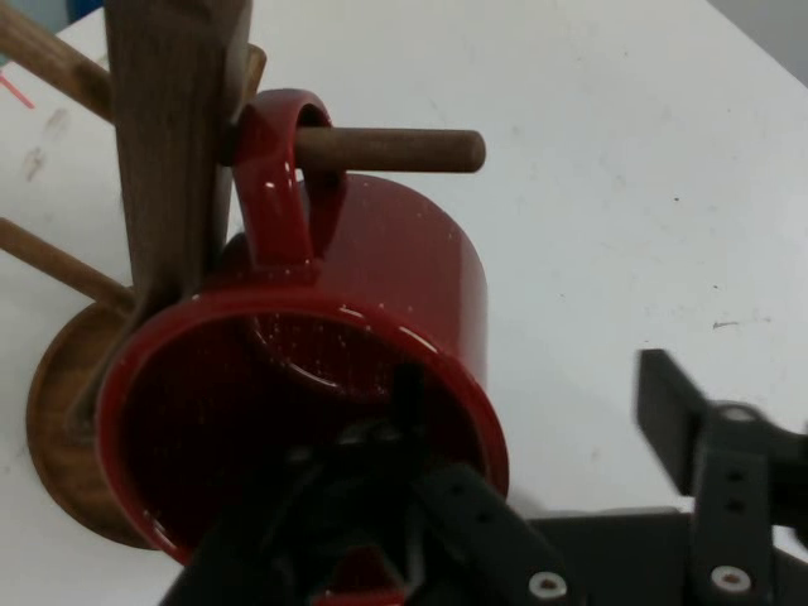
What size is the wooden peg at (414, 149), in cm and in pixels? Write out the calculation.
Actual size ≈ 4.3 cm
Endpoints: (295, 148), (485, 151)
Size in the image = √((485 - 295)² + (151 - 148)²) = 190 px
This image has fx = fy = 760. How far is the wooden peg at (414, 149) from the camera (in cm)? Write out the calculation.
Distance = focal length · actual size / size in the image = 760 · 4.3 / 190 = 17.2 cm
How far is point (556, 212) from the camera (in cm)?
54.3
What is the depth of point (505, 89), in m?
0.576
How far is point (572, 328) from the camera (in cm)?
50.9
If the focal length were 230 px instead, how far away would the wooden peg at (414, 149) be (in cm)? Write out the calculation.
Distance = focal length · actual size / size in the image = 230 · 4.3 / 190 = 5.2 cm
